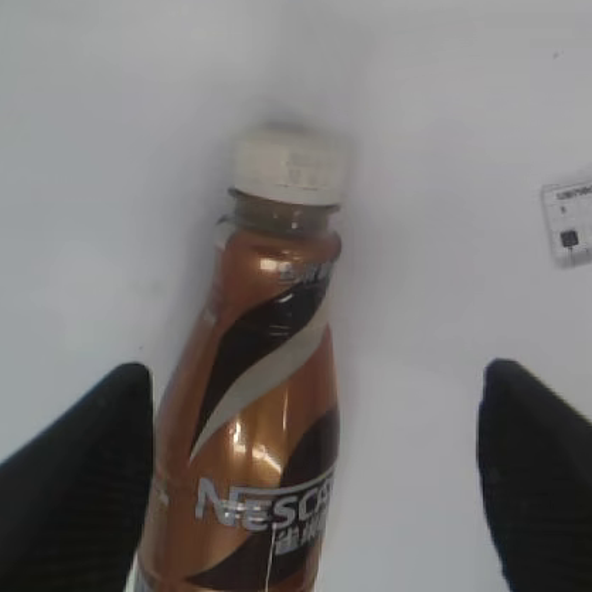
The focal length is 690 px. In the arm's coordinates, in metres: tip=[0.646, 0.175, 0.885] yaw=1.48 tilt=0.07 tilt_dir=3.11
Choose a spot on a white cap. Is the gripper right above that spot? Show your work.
White cap: at (285, 163)
Spot straight below the gripper: (315, 260)
Error right in the picture: about -0.008 m
Error up in the picture: about 0.026 m
Picture right, in the arm's axes = (cos(yaw), sin(yaw)) = (cos(1.48), sin(1.48)) = (0.091, 0.996)
Picture up, in the arm's axes = (-sin(yaw), cos(yaw)) = (-0.996, 0.091)
Move = error right * picture right + error up * picture up = -0.008 * (0.091, 0.996) + 0.026 * (-0.996, 0.091) = (-0.027, -0.006) m
Goal = tip + move = (0.646, 0.175) + (-0.027, -0.006) = (0.619, 0.169) m
Length of the move = sqrt((-0.027)^2 + (-0.006)^2) = 0.028 m
Lined up (within 0.02 m)? 0.028 >= 0.02, so no
